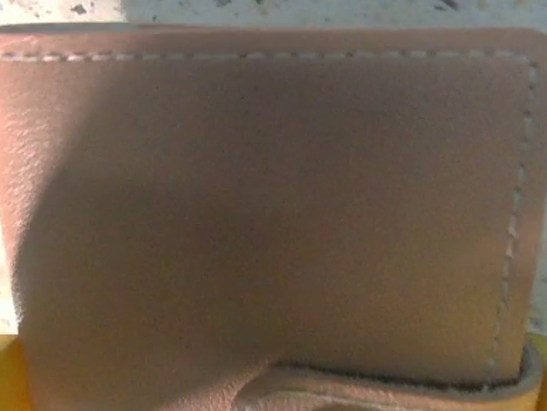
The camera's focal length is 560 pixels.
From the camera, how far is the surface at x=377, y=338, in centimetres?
The camera is 7.2 cm from the surface at x=377, y=338.
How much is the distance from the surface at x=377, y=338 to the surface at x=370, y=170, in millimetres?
The distance is about 22 mm.
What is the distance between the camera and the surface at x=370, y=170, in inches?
Maybe 2.5 in.
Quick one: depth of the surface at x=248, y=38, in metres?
0.061 m, roughly.
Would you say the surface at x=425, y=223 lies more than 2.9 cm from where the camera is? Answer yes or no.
Yes
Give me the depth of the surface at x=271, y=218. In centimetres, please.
Roughly 6.8 cm from the viewpoint.
